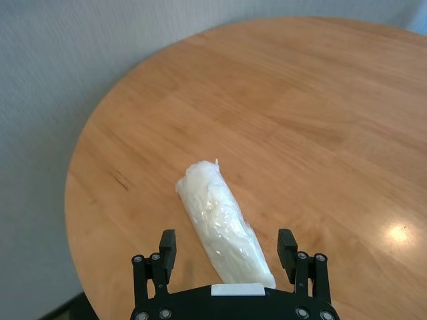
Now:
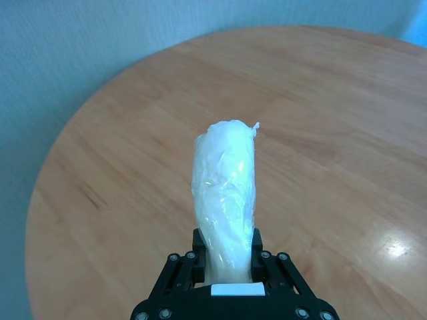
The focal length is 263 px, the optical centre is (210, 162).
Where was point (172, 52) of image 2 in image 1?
[186, 44]
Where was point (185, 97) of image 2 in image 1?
[201, 88]
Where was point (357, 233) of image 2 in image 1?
[362, 210]
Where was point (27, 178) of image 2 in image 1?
[50, 165]
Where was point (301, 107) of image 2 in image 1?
[311, 96]
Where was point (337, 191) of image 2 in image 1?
[344, 174]
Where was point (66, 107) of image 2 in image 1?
[87, 98]
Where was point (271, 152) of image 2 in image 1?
[284, 139]
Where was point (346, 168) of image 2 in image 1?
[353, 153]
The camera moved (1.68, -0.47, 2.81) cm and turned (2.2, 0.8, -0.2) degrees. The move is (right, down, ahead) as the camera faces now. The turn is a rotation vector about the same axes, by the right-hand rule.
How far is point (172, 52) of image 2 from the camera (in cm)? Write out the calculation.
Same point in image 1: (186, 44)
Lens distortion: small
Corrected for the turn = (186, 44) rotated by (-2.2, -0.8, 0.2) degrees = (183, 56)
Parallax in x = 183 - 172 = 11 px
Pixels from centre = 183 - 210 = -27 px
Depth = (focal length * move right - pixels from centre * move ahead) / parallax = (263 * 1.68 - (-27) * 2.81) / 11 = (441.84 - (-75.87)) / 11 = 517.71 / 11 = 47.1 cm
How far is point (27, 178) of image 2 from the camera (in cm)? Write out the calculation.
Same point in image 1: (50, 165)
Lens distortion: small
Corrected for the turn = (50, 165) rotated by (-2.2, -0.8, 0.2) degrees = (45, 175)
Parallax in x = 45 - 27 = 18 px
Pixels from centre = 45 - 210 = -165 px
Depth = (focal length * move right - pixels from centre * move ahead) / parallax = (263 * 1.68 - (-165) * 2.81) / 18 = (441.84 - (-463.65)) / 18 = 905.49 / 18 = 50.3 cm
